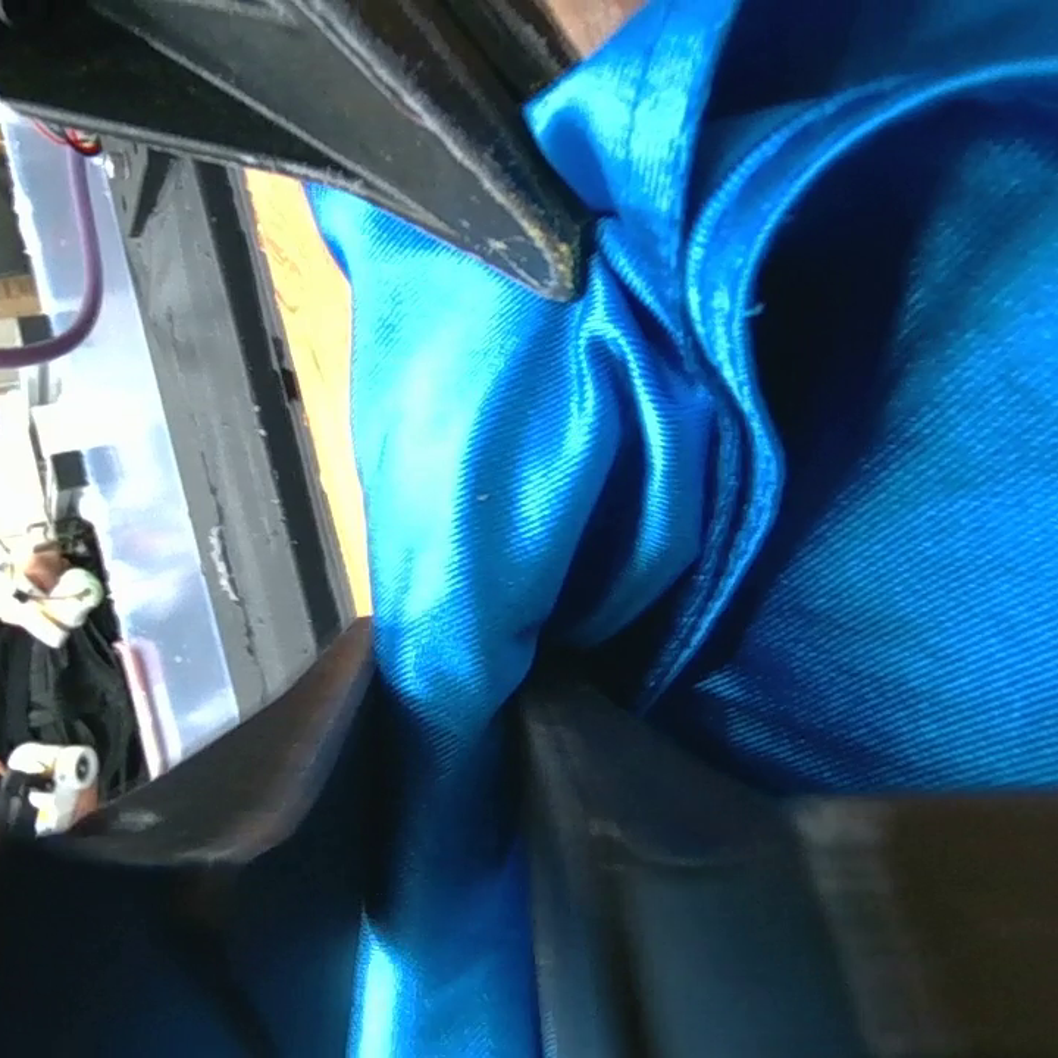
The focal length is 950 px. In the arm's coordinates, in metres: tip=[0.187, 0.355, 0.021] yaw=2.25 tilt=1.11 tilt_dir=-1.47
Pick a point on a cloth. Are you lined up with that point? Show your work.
Cloth: pixel (927, 475)
Going straight down, the gripper lands at: (525, 615)
Offset right in the image: about 0.067 m
Offset up in the image: about 0.043 m
Image right, in the arm's axes = (cos(yaw), sin(yaw)) = (cos(2.25), sin(2.25)) = (-0.628, 0.778)
Image up, in the arm's axes = (-sin(yaw), cos(yaw)) = (-0.778, -0.628)
Move = offset right * image right + offset up * image up = 0.067 * (-0.628, 0.778) + 0.043 * (-0.778, -0.628) = (-0.076, 0.025) m
Target = tip + move = (0.187, 0.355) + (-0.076, 0.025) = (0.111, 0.380) m
Length of the move = sqrt((-0.076)^2 + 0.025^2) = 0.080 m
Lined up (within 0.02 m)? 0.080 >= 0.02, so no
